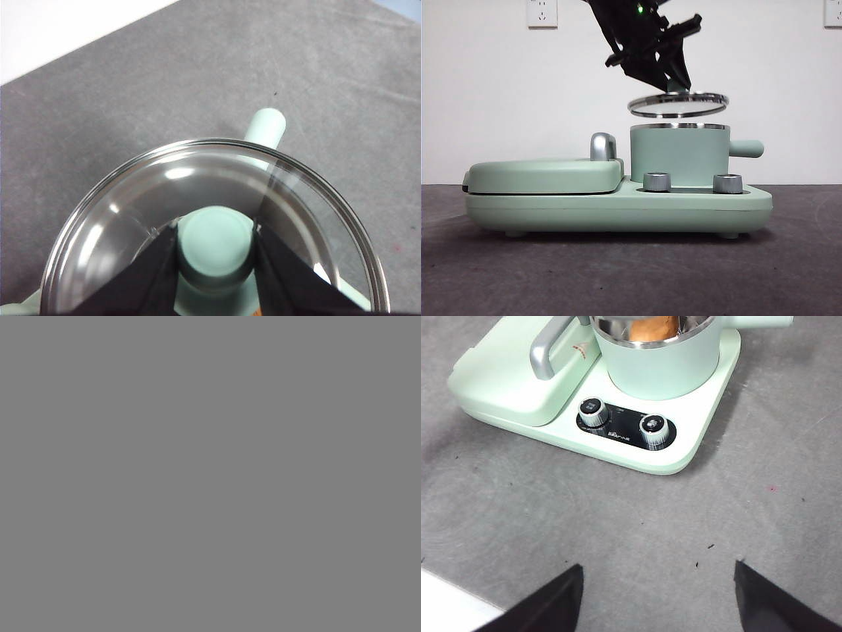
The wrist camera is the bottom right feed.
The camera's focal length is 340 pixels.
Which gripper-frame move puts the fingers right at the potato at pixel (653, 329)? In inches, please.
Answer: left by 0.2in, then up by 4.2in, then forward by 12.6in
